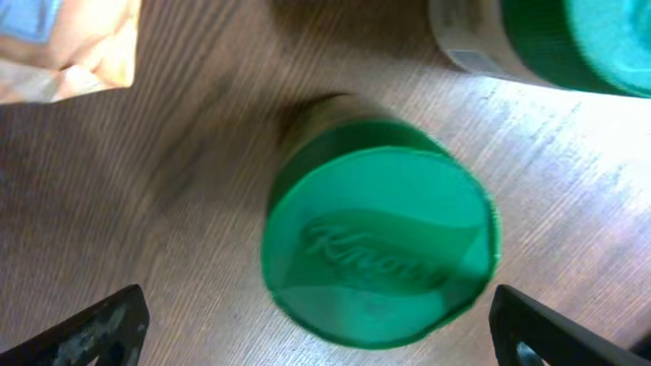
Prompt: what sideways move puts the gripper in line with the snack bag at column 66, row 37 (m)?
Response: 0.085 metres to the left

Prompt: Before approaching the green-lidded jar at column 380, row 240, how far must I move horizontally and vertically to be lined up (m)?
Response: 0.016 metres to the right, then 0.021 metres up

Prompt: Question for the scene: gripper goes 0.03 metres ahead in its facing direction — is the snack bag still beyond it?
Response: Yes

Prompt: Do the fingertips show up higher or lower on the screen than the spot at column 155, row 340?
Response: Higher

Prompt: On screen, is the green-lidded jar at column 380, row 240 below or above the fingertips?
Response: Above

